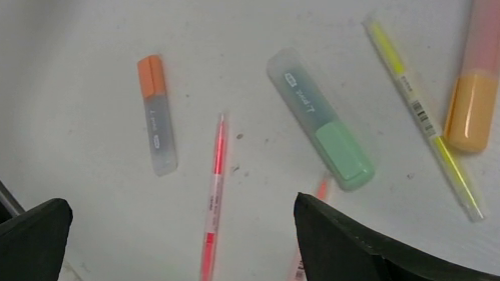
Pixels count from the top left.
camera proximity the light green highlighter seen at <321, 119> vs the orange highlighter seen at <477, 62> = the orange highlighter
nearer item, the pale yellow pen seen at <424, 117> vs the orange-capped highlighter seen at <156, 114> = the pale yellow pen
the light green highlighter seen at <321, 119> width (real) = 2.6 cm
